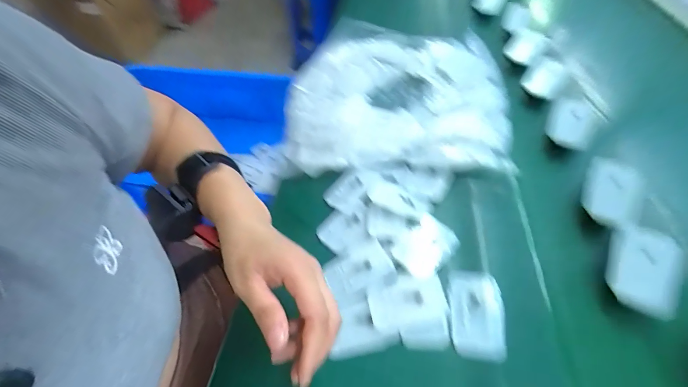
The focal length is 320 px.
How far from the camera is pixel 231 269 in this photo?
0.23 metres

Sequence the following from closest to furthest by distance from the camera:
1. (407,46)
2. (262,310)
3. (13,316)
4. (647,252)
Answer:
(13,316)
(262,310)
(647,252)
(407,46)

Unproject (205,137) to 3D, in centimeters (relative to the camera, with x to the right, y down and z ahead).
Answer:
(-14.9, -6.0, 34.3)

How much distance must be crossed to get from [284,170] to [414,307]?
23.9 cm

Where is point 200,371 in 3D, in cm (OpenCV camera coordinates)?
(-16.6, 20.6, 36.9)

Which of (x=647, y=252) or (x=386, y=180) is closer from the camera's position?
(x=647, y=252)

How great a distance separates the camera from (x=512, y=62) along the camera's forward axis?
506 millimetres

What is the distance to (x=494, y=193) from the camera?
37.8 centimetres

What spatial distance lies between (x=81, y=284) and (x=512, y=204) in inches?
15.67

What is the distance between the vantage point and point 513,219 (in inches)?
14.82

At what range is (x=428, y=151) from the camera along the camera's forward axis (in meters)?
0.40

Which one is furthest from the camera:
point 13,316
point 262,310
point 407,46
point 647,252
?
point 407,46

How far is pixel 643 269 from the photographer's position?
0.924 ft

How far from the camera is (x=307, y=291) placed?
228mm

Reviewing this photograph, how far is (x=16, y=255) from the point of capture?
0.505 ft

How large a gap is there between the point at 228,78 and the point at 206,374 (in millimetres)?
688

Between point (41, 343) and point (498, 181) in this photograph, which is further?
point (498, 181)

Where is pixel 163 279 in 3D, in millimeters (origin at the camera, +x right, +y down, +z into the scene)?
(-137, 66, 242)

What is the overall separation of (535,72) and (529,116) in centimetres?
6.8

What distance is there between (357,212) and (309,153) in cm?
10.7

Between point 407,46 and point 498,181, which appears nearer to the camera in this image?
point 498,181

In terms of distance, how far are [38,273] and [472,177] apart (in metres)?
0.39

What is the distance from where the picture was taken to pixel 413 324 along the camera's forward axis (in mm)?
287
